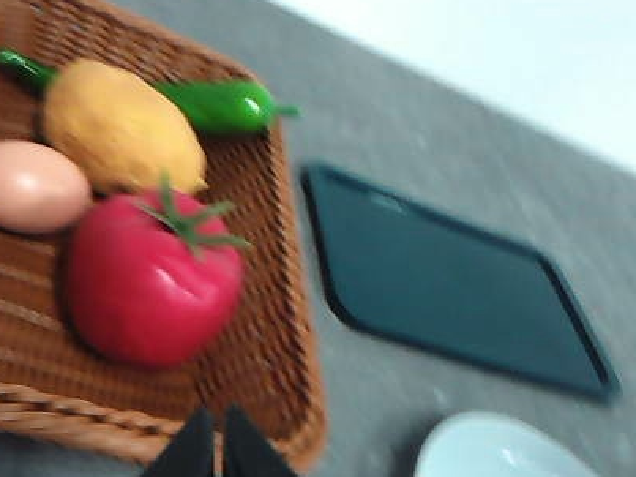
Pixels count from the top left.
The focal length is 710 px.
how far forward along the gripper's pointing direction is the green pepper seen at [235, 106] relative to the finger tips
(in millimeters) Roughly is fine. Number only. 315
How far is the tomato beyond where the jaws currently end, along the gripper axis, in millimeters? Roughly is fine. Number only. 162
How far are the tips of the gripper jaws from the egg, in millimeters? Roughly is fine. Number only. 230
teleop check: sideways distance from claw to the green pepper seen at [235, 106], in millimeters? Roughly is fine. right: 9
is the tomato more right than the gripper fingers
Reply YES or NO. NO
